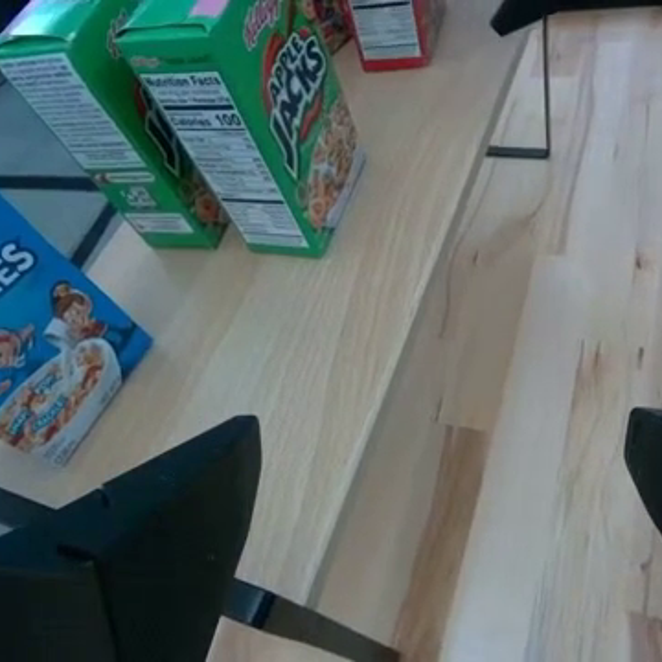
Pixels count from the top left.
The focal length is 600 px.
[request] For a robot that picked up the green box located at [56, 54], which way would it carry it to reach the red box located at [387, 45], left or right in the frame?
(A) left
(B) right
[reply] B
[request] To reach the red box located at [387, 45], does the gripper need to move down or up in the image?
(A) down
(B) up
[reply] B
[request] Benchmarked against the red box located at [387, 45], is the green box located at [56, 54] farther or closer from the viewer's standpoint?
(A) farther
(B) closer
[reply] B
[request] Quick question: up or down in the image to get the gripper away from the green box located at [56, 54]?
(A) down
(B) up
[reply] A
